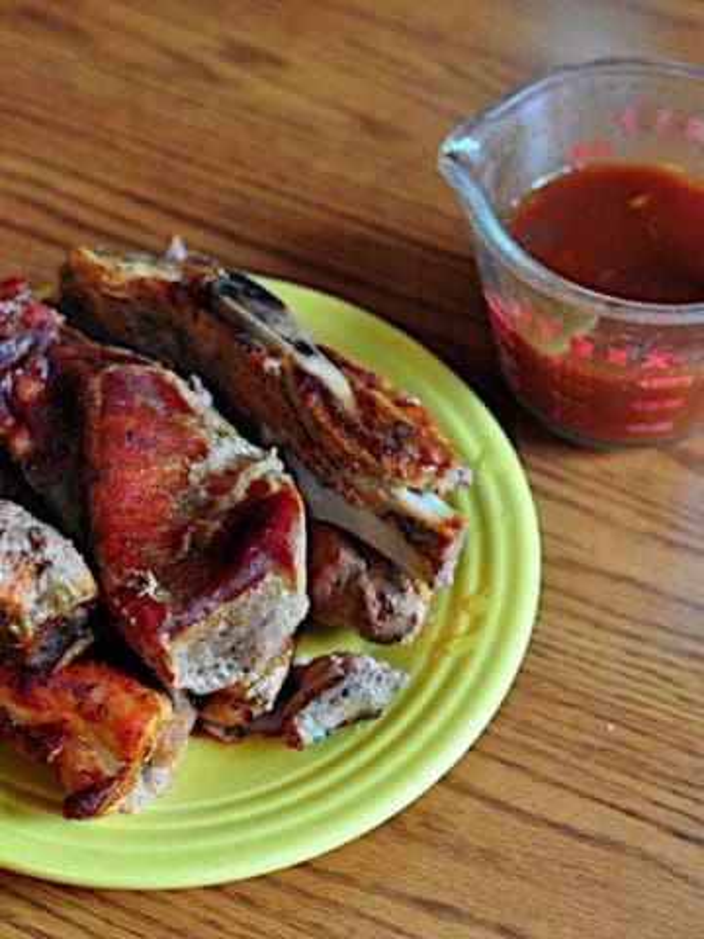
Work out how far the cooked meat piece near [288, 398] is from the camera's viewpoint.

Somewhere near 694 mm.

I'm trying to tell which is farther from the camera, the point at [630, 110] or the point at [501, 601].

The point at [630, 110].

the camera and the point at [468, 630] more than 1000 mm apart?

No

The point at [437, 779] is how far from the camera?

Somewhere near 675 mm.

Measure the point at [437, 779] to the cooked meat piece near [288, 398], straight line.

Somewhere around 129 mm.

